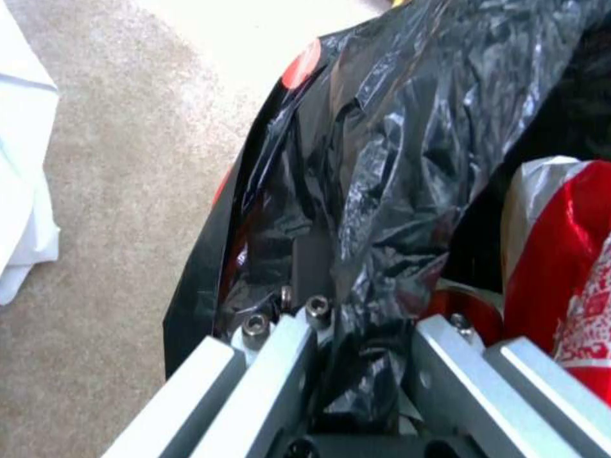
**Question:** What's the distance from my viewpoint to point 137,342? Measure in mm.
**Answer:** 394

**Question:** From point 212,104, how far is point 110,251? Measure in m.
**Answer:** 0.324

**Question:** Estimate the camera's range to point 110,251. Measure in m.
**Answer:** 0.436

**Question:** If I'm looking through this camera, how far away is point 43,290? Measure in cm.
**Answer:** 38.3

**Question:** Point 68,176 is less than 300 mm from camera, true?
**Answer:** No.

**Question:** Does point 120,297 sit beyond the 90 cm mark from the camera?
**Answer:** No.

